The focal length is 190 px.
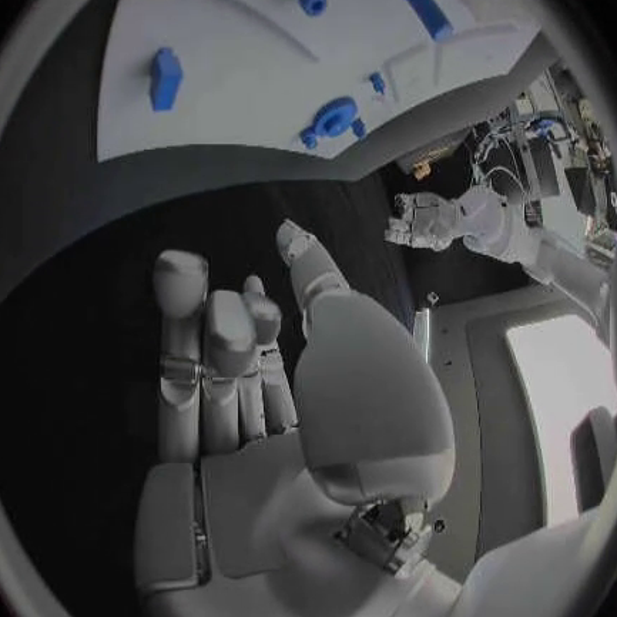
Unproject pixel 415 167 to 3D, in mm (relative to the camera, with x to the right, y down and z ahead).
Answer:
(1128, -1190, 1655)

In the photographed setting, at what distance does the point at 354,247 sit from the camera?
4.171 ft

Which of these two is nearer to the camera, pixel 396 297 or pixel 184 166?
pixel 184 166

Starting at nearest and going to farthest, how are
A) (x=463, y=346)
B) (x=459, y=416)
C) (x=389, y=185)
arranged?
(x=459, y=416)
(x=463, y=346)
(x=389, y=185)

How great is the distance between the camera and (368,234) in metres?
1.544

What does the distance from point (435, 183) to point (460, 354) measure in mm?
1746

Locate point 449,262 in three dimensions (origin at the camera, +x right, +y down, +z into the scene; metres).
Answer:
(1.961, -0.525, 2.247)

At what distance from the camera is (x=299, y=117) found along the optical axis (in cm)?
18.3

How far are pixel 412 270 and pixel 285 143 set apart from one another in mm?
2891

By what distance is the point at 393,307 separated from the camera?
1757 mm

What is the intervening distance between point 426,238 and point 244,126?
32.3 centimetres

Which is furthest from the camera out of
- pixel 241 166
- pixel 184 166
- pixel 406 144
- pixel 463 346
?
pixel 463 346

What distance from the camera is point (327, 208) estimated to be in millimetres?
1080

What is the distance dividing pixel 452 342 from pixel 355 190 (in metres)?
1.728

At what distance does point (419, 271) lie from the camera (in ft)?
8.398

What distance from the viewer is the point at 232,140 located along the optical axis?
16.3 cm

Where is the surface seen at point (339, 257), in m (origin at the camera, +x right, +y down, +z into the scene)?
(0.182, -0.239, 1.095)

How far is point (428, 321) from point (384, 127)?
8.458ft

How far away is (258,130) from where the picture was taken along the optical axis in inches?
6.73

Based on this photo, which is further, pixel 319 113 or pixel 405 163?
pixel 405 163

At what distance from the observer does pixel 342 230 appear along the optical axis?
118.7 cm

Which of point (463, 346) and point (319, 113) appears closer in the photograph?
point (319, 113)

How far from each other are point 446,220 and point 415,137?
0.935 feet
